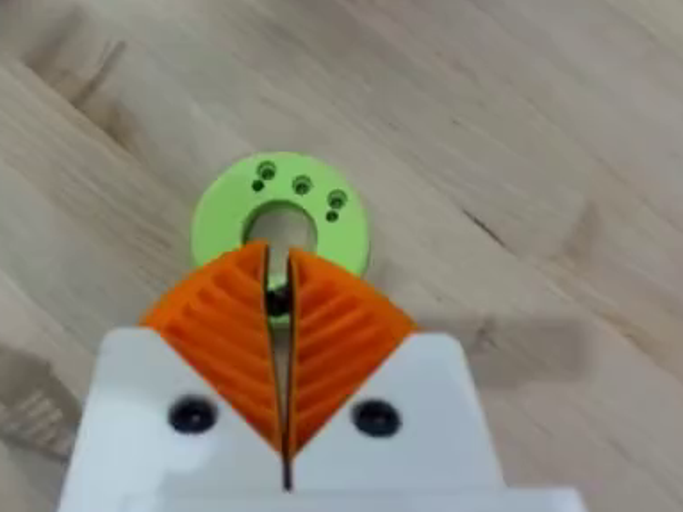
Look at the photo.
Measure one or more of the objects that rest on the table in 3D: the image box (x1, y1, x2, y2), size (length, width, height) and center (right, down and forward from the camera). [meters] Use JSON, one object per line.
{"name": "green ring", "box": [191, 152, 369, 277], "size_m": [0.087, 0.058, 0.020], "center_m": [-0.032, -0.022, 0.334]}

